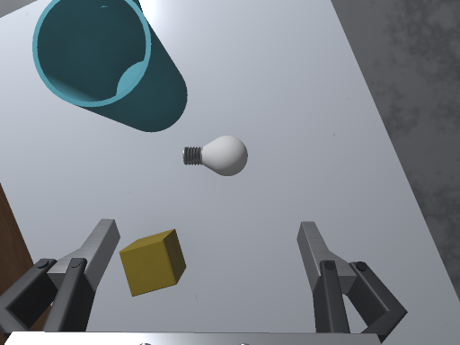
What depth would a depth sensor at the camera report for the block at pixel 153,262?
0.204 m
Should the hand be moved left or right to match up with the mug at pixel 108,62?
left
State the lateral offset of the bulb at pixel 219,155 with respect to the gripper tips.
0.004 m to the right
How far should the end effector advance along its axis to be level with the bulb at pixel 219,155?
0.076 m
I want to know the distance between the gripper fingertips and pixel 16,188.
0.229 m
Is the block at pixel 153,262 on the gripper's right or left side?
left
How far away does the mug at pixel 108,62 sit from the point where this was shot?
0.213 m
